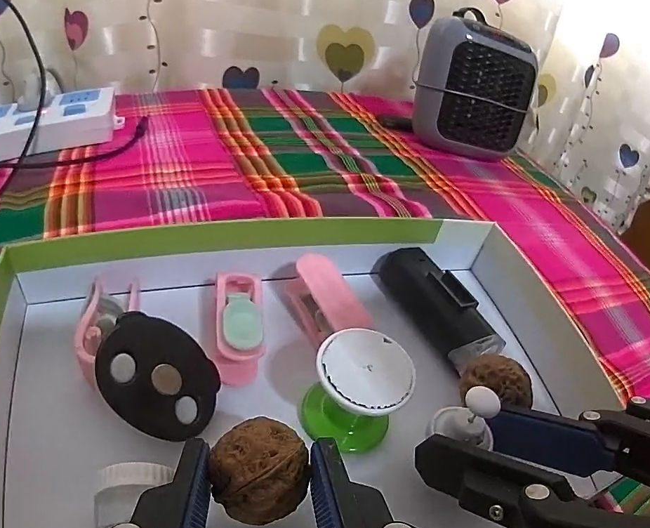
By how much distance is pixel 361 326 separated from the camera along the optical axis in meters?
0.164

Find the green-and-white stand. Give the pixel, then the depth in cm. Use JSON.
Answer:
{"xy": [355, 394], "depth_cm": 12.6}

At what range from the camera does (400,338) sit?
0.192m

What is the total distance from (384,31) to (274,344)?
0.452 meters

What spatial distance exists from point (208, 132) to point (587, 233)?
34.6 cm

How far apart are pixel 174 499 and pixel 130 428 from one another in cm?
6.4

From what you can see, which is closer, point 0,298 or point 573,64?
point 0,298

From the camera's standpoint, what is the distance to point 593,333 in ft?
0.779

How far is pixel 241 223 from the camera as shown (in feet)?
0.577

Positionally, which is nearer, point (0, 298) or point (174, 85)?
point (0, 298)

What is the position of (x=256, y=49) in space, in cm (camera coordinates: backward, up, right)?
(-43.9, 24.3, -6.6)

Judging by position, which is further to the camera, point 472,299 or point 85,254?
point 472,299

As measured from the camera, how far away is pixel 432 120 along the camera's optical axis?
37.2 centimetres

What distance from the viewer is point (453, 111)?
1.199 feet

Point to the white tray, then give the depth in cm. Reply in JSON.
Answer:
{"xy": [15, 398], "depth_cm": 12.5}

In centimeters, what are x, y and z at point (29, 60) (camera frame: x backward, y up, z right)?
(-35.6, 24.3, -30.4)

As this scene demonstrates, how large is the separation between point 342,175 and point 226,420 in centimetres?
20.4

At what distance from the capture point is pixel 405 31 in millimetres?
480

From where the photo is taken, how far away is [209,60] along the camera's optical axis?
1.383 ft
